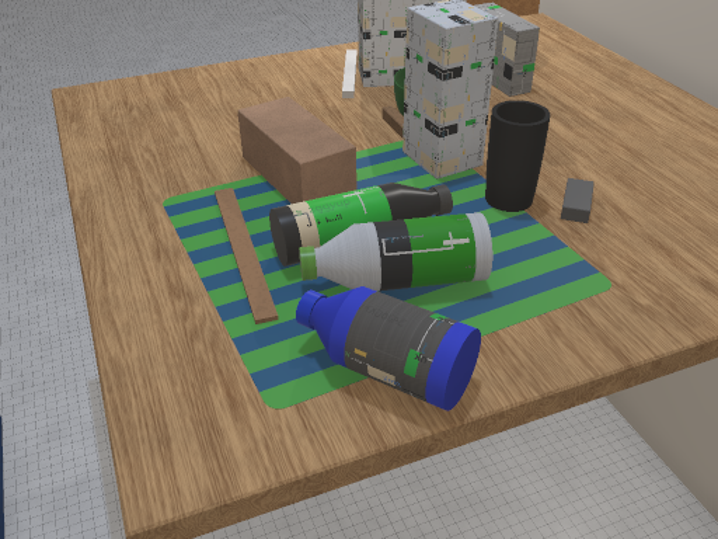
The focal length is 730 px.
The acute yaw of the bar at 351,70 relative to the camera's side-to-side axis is 89°.
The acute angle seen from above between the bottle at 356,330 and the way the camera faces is 59°.
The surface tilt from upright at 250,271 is 89°.
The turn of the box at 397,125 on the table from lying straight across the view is 68°.
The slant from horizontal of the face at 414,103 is 90°.
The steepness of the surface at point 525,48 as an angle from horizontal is 90°.
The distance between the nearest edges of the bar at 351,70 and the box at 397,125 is 7 centimeters.
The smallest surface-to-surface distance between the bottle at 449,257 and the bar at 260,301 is 3 centimeters.
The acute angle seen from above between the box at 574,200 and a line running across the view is 72°.
